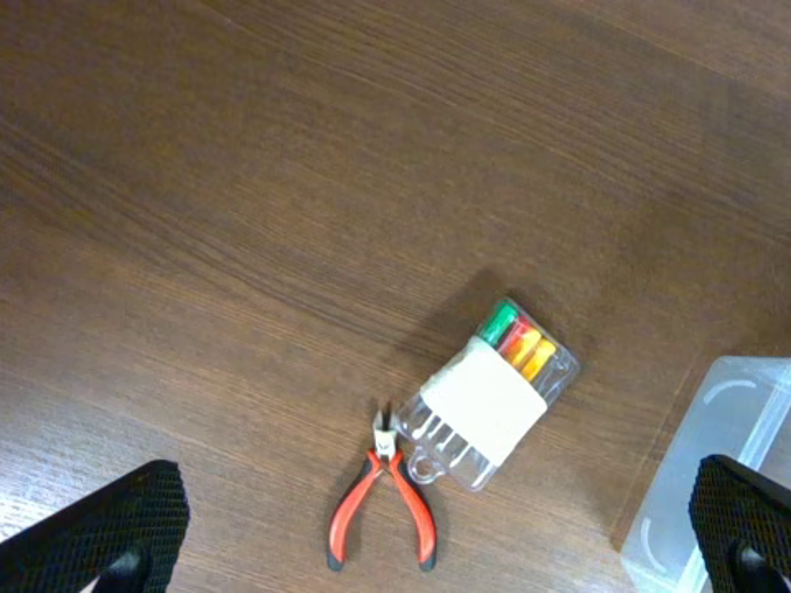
From the tips of the fingers, how far is it to the pliers? Tell me briefly.
Roughly 27.2 centimeters.
